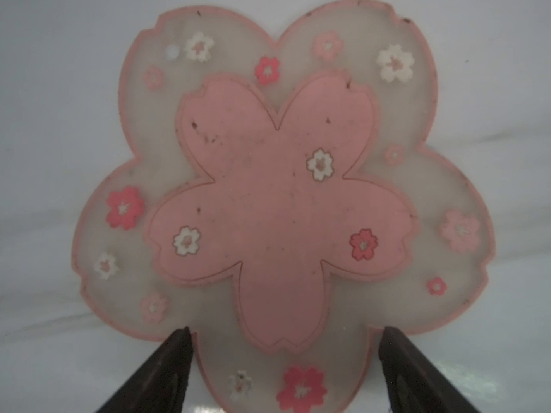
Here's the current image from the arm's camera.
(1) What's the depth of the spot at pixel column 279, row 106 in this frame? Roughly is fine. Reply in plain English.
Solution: That's 4 inches.
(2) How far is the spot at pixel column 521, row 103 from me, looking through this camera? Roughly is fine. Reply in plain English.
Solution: Maybe 4 inches.
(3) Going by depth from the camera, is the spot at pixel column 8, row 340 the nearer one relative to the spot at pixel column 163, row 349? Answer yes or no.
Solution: No
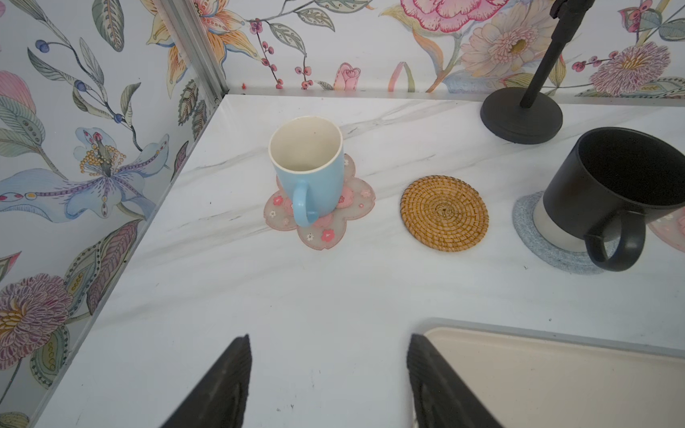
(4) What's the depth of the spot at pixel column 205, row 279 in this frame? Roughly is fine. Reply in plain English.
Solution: That's 13 inches.
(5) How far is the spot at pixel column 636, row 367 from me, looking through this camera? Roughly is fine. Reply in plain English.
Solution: Maybe 11 inches.
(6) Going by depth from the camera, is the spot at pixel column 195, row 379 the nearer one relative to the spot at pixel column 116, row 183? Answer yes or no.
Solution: Yes
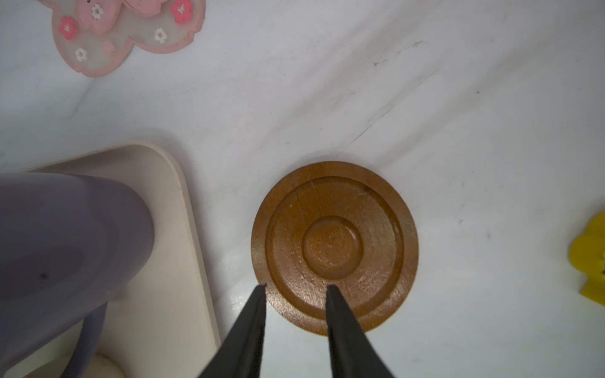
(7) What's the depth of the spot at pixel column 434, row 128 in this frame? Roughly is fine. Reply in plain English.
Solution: That's 5 inches.
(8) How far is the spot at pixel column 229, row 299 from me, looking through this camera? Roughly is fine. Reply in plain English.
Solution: Maybe 6 inches.
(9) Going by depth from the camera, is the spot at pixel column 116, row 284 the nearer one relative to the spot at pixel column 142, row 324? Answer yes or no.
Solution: Yes
